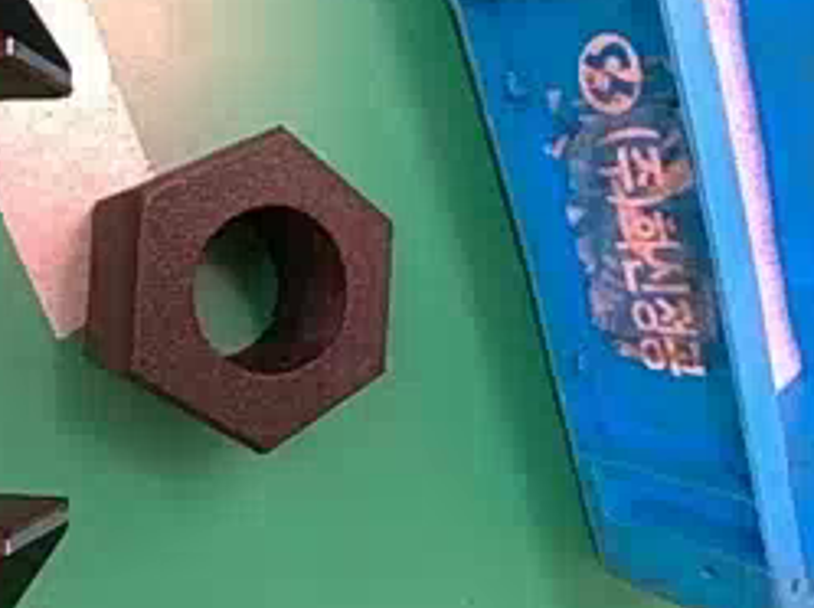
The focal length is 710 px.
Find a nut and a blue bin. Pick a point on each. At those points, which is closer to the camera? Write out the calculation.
Nut: pixel (165, 292), depth ≈ 19.1 cm
Blue bin: pixel (541, 227), depth ≈ 31.7 cm
Compare the depths: 19.1 < 31.7
Answer: nut
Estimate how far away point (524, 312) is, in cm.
33.3
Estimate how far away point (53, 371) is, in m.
0.223
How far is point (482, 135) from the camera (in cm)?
31.3
